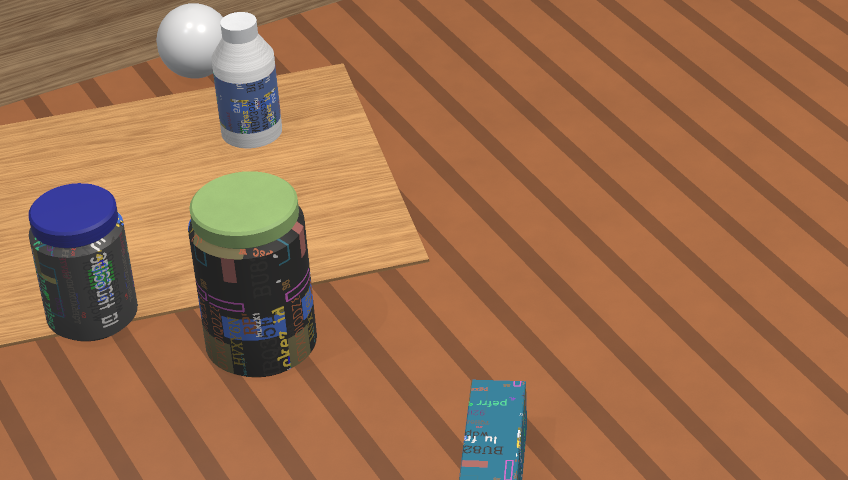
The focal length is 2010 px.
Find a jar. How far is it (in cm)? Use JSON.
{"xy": [82, 262], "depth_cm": 147.0}
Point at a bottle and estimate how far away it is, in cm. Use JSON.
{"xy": [246, 84], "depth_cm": 167.8}
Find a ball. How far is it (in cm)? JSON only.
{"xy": [189, 39], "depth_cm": 176.4}
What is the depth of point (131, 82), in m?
1.816
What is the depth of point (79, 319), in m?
1.501
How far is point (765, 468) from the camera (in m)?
1.380
